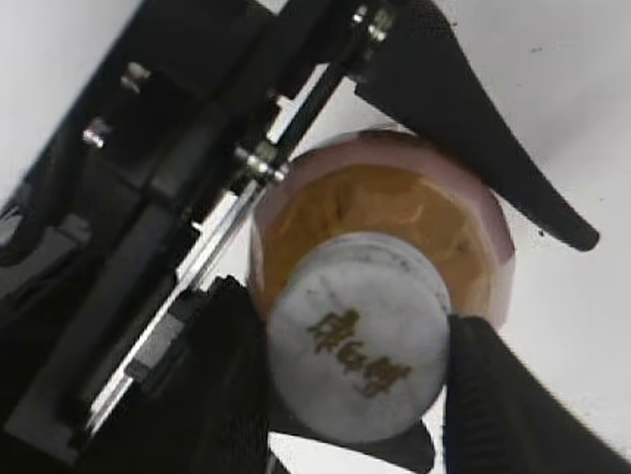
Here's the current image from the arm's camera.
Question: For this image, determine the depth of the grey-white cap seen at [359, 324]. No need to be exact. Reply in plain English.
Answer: The grey-white cap seen at [359, 324] appears at a camera distance of 11 cm.

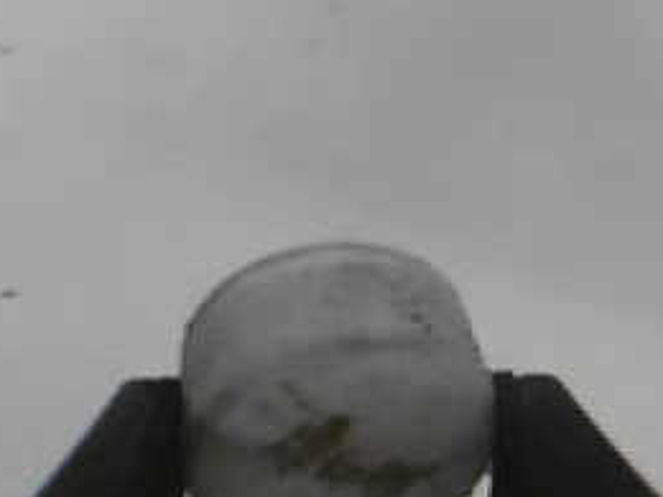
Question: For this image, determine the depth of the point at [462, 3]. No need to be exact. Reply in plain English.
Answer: The point at [462, 3] appears at a camera distance of 30 cm.

